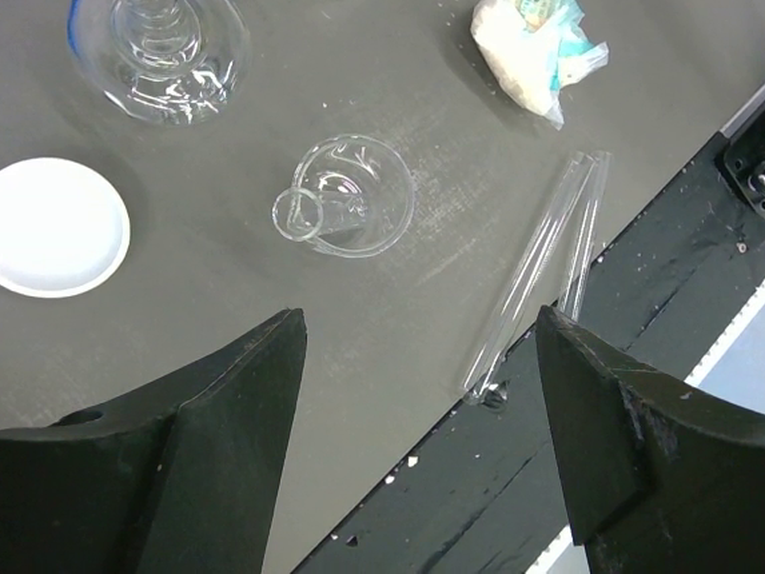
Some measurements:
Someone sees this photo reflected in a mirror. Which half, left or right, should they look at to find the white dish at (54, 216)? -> right
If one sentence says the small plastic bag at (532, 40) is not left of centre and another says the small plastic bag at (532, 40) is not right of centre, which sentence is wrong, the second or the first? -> the second
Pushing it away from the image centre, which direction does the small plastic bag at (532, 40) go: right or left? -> right
